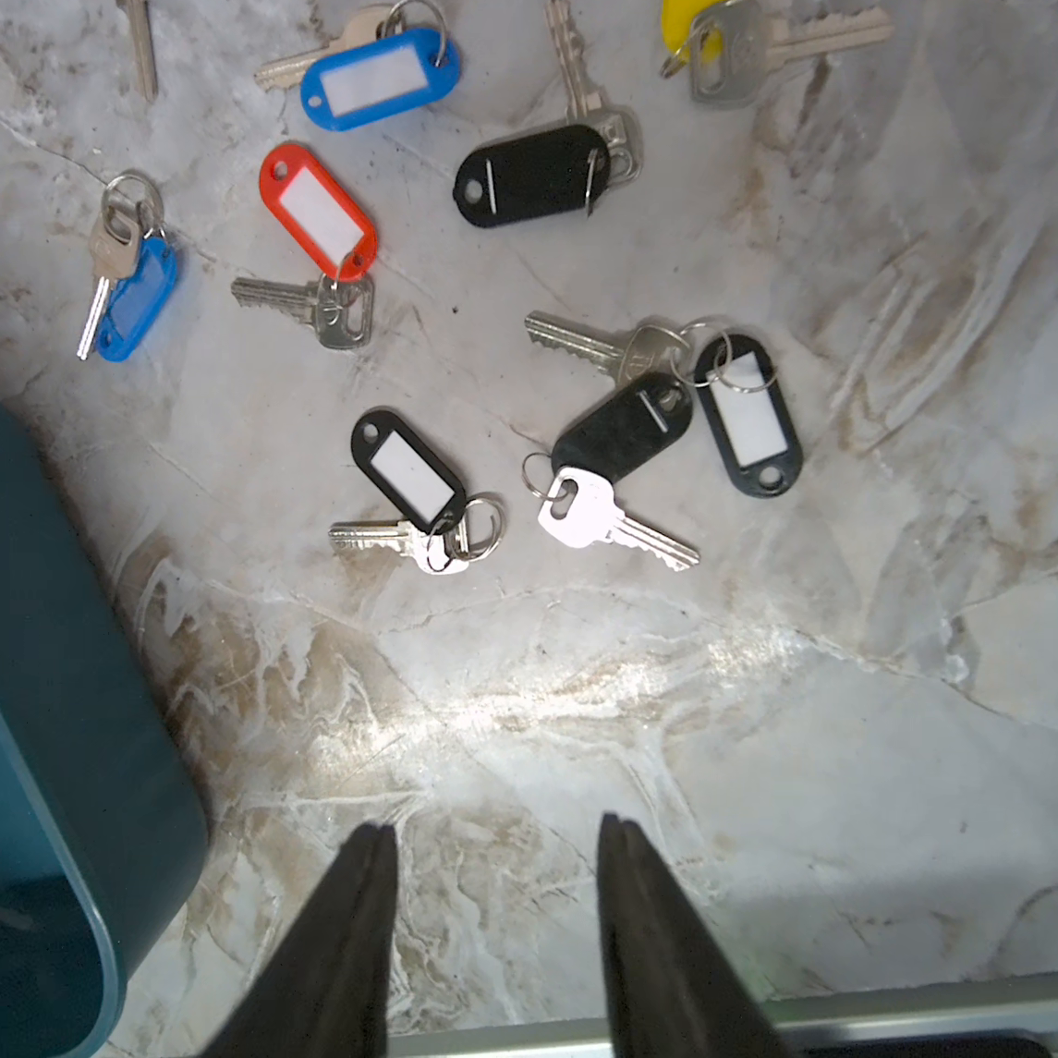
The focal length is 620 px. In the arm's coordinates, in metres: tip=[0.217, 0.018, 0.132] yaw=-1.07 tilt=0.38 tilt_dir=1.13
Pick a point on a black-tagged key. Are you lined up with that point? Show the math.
Black-tagged key: at (614, 440)
Spot straight below the gripper: (585, 601)
Offset right in the picture: about 0.008 m
Offset up in the picture: about 0.052 m
Picture right, in the arm's axes = (cos(yaw), sin(yaw)) = (cos(-1.07), sin(-1.07)) = (0.480, -0.877)
Picture up, in the arm's axes = (-sin(yaw), cos(yaw)) = (0.877, 0.480)
Move = offset right * picture right + offset up * picture up = 0.008 * (0.480, -0.877) + 0.052 * (0.877, 0.480) = (0.049, 0.018) m
Target = tip + move = (0.217, 0.018) + (0.049, 0.018) = (0.266, 0.036) m
Length of the move = sqrt(0.049^2 + 0.018^2) = 0.052 m
Lined up (within 0.02 m)? 0.052 >= 0.02, so no
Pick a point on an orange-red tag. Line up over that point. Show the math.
Orange-red tag: at (305, 197)
Spot straight below the gripper: (585, 601)
Offset right in the picture: about -0.094 m
Offset up in the picture: about 0.123 m
Picture right, in the arm's axes = (cos(yaw), sin(yaw)) = (cos(-1.07), sin(-1.07)) = (0.480, -0.877)
Picture up, in the arm's axes = (-sin(yaw), cos(yaw)) = (0.877, 0.480)
Move = offset right * picture right + offset up * picture up = -0.094 * (0.480, -0.877) + 0.123 * (0.877, 0.480) = (0.063, 0.141) m
Target = tip + move = (0.217, 0.018) + (0.063, 0.141) = (0.280, 0.159) m
Length of the move = sqrt(0.063^2 + 0.141^2) = 0.154 m
Lined up to begin with (within 0.02 m)? 0.154 >= 0.02, so no
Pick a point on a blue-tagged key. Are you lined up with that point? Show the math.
Blue-tagged key: at (397, 74)
Spot straight below the gripper: (585, 601)
Offset right in the picture: about -0.059 m
Offset up in the picture: about 0.152 m
Picture right, in the arm's axes = (cos(yaw), sin(yaw)) = (cos(-1.07), sin(-1.07)) = (0.480, -0.877)
Picture up, in the arm's axes = (-sin(yaw), cos(yaw)) = (0.877, 0.480)
Move = offset right * picture right + offset up * picture up = -0.059 * (0.480, -0.877) + 0.152 * (0.877, 0.480) = (0.105, 0.125) m
Target = tip + move = (0.217, 0.018) + (0.105, 0.125) = (0.322, 0.143) m
Length of the move = sqrt(0.105^2 + 0.125^2) = 0.163 m
Lined up (within 0.02 m)? 0.163 >= 0.02, so no
